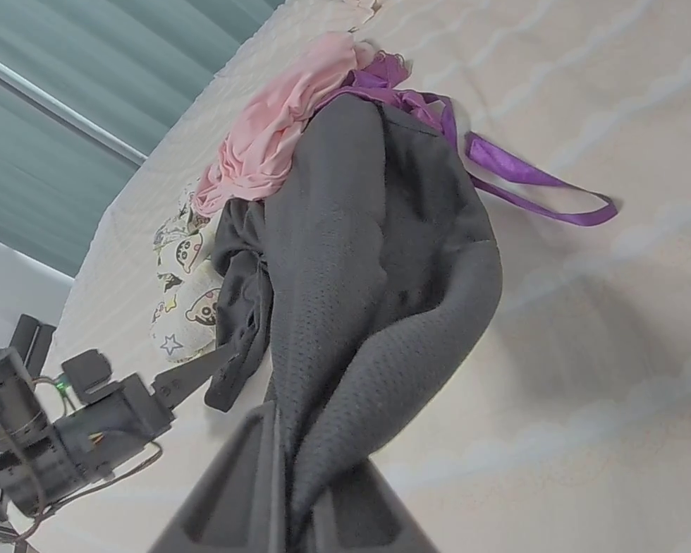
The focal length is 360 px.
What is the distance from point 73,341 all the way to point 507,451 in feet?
3.905

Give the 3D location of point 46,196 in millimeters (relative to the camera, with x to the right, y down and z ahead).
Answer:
(-1904, -460, 1817)

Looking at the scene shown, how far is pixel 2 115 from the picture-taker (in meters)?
1.297

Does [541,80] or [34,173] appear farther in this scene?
[34,173]

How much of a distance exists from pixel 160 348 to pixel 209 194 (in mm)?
230

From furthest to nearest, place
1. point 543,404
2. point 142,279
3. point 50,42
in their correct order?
point 50,42 > point 142,279 > point 543,404

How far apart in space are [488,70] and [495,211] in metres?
0.149

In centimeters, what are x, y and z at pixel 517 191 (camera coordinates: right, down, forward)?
(11.8, -5.3, 23.5)

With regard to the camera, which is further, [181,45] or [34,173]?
[34,173]

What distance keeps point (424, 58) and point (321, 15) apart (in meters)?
0.368

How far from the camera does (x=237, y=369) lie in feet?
1.104

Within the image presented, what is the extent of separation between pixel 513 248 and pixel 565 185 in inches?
2.05

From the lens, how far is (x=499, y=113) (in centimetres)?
26.8

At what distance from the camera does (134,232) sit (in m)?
0.930

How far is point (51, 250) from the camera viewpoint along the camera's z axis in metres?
2.234

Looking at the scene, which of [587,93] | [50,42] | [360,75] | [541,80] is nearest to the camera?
[587,93]

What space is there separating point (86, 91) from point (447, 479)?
1992mm

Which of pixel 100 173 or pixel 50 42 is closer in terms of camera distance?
pixel 50 42

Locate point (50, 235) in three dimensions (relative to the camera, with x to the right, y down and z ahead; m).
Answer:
(-2.122, -0.234, 2.102)

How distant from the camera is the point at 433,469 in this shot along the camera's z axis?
0.204 metres

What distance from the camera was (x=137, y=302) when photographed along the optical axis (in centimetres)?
65.8

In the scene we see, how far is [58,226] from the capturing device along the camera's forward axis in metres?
2.051

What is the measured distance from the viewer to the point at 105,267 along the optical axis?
3.337 ft
